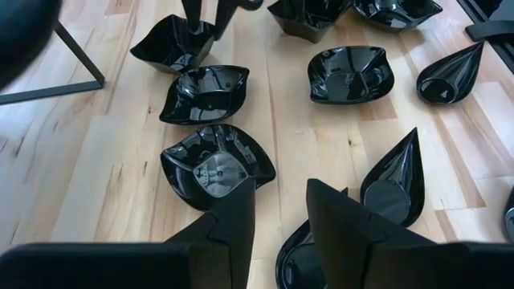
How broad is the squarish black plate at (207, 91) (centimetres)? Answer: In reality, the squarish black plate at (207, 91) is 8.6 cm wide.
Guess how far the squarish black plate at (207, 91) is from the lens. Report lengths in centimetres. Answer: From where the picture was taken, the squarish black plate at (207, 91) is about 29.1 cm away.
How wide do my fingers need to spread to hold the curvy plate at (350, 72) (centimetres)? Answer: The physical width of the curvy plate at (350, 72) comes out to 9.0 cm.
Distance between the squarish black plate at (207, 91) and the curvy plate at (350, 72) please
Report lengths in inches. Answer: In the real scene, the squarish black plate at (207, 91) and the curvy plate at (350, 72) are separated by 6.4 in, point to point.
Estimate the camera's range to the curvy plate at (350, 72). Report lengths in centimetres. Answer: In this image, the depth of the curvy plate at (350, 72) is roughly 29.1 cm.
